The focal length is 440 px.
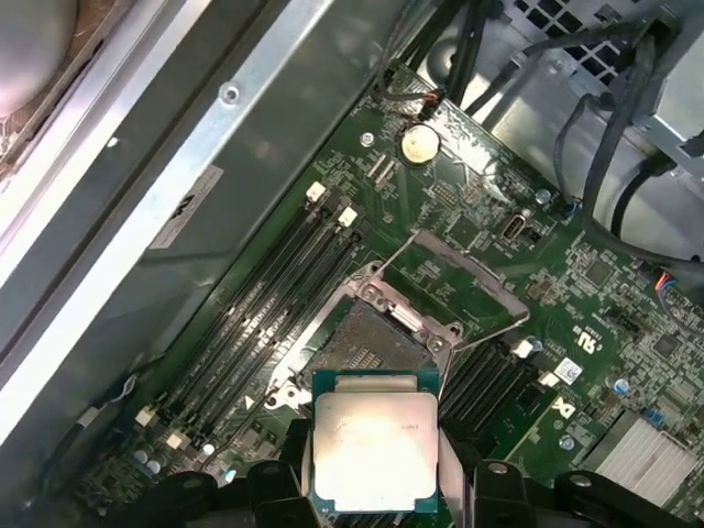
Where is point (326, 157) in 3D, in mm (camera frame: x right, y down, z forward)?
(-13, -61, 237)

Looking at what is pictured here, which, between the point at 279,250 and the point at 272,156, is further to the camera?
the point at 279,250

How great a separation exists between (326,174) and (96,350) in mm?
140

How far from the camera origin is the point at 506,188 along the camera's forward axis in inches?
9.40

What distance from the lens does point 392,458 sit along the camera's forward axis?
15.1 centimetres

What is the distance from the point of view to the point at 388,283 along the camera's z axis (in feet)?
0.793

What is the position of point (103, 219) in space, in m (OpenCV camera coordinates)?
(-0.050, -0.010, 0.088)

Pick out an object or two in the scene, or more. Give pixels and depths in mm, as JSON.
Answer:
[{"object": "socket", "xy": [367, 336], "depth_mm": 240}, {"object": "cpu", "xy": [374, 453], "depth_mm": 151}]

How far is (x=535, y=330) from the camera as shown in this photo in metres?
0.245

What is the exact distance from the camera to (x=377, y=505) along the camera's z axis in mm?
154

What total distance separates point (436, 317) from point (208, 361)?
129mm

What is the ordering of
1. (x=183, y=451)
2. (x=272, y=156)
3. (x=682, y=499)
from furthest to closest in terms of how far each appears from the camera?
(x=682, y=499), (x=183, y=451), (x=272, y=156)

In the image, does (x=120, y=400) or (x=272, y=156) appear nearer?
(x=272, y=156)

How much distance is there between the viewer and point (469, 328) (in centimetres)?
24.5

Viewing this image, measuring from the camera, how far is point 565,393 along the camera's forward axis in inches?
9.78

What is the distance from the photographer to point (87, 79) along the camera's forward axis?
25.5 cm

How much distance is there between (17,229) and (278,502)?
0.259 metres

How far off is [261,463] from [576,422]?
0.208 metres
